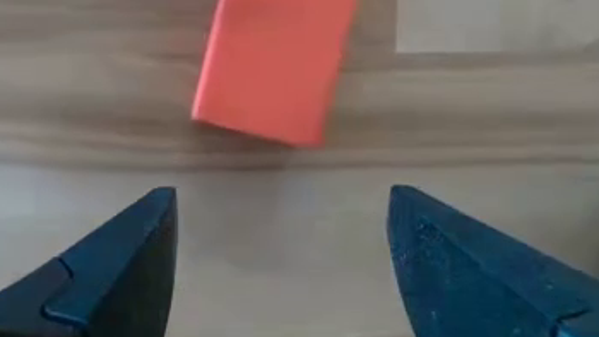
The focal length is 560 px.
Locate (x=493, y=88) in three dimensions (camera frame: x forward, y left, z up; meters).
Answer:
(0.157, -0.053, 0.022)

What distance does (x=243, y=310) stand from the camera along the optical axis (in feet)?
0.523

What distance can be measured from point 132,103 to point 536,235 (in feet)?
0.390

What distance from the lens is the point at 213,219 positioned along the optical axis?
0.503ft

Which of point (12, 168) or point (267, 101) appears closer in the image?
point (267, 101)

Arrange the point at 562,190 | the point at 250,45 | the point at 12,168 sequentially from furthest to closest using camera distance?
1. the point at 562,190
2. the point at 12,168
3. the point at 250,45

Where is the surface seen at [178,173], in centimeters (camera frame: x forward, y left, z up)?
(15.0, 3.3, -0.1)

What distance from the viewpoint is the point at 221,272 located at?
15.6cm

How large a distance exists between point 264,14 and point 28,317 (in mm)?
81

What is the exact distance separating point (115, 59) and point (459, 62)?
93mm

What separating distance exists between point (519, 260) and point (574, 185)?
0.100m

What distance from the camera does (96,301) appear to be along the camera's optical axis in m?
0.062

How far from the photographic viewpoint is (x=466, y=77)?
0.511ft

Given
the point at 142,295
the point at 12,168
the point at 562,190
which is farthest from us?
the point at 562,190

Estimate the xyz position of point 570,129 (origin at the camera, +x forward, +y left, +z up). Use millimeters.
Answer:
(163, -75, 11)

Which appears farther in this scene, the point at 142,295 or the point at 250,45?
the point at 250,45

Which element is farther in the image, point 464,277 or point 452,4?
point 452,4

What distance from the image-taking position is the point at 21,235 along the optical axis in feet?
0.481

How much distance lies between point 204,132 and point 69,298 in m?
0.089

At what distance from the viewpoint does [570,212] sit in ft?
0.550

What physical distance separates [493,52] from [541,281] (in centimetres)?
9.7

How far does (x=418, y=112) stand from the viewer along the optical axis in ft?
0.510

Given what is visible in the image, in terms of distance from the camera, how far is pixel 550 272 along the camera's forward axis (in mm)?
76
